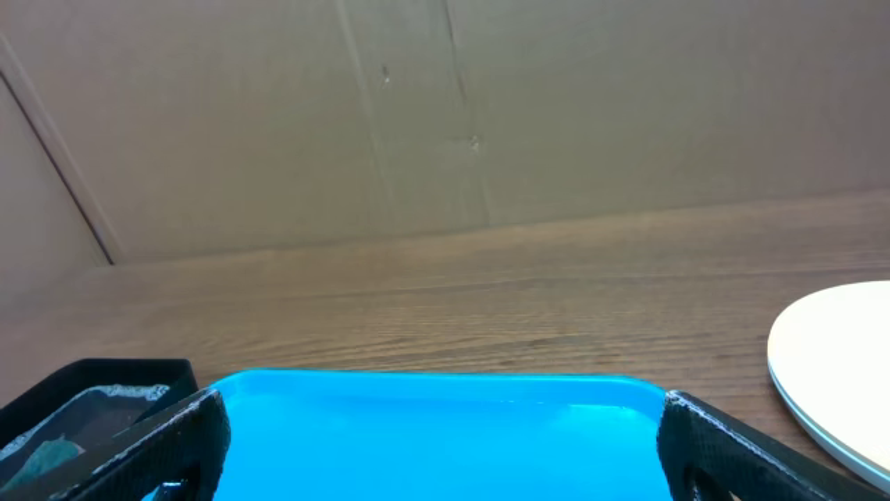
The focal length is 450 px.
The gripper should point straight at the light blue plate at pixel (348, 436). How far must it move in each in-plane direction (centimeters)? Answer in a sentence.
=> It needs 7.2 centimeters to the left and 20.2 centimeters down.
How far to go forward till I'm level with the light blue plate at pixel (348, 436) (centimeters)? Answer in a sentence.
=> That'd be 18.2 centimeters.
